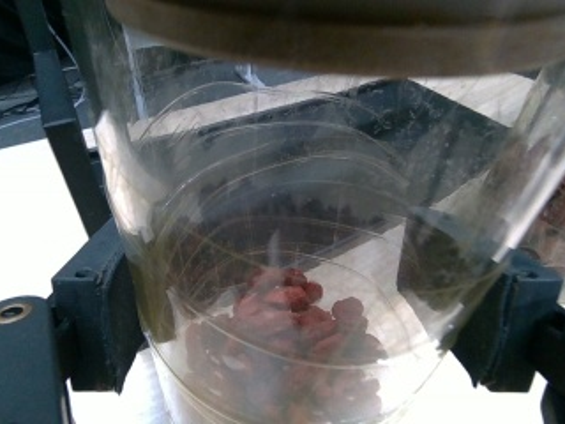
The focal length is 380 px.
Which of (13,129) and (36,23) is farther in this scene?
(13,129)

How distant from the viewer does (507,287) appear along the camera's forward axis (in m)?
0.074

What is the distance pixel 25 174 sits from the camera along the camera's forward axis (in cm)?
32.4

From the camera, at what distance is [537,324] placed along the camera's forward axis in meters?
0.076

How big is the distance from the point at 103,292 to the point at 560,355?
8.1 cm

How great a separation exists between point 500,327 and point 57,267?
25.6cm

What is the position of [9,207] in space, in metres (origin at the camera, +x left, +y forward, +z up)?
(0.218, 0.288, 0.003)

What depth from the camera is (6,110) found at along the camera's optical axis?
1792mm

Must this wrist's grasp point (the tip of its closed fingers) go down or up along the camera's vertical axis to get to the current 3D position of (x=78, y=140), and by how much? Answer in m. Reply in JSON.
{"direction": "up", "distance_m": 0.031}

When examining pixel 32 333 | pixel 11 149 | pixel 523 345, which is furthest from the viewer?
pixel 11 149

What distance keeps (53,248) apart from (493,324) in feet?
0.891

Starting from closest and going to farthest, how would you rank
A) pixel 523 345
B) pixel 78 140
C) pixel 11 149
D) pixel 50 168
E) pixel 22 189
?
pixel 523 345 → pixel 78 140 → pixel 22 189 → pixel 50 168 → pixel 11 149

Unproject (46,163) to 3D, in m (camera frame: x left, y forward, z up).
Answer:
(0.218, 0.337, 0.045)

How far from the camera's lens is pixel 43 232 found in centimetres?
27.0

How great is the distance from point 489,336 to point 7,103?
7.674 feet

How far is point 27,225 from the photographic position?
0.899 ft

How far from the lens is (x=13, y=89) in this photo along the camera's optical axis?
6.249ft

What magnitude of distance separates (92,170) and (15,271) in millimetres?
167

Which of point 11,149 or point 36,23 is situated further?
point 11,149

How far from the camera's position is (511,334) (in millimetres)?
75

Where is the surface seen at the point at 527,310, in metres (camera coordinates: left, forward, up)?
(-0.045, 0.074, -0.018)

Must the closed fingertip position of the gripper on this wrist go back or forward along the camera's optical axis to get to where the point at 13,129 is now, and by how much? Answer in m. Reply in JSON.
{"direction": "forward", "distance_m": 1.569}

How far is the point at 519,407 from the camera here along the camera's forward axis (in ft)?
0.645

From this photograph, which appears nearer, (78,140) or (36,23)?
(78,140)

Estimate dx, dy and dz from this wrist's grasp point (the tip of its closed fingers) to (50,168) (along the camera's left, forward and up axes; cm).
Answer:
(21.1, 21.7, 4.7)

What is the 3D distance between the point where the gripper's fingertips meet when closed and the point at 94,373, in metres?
0.062
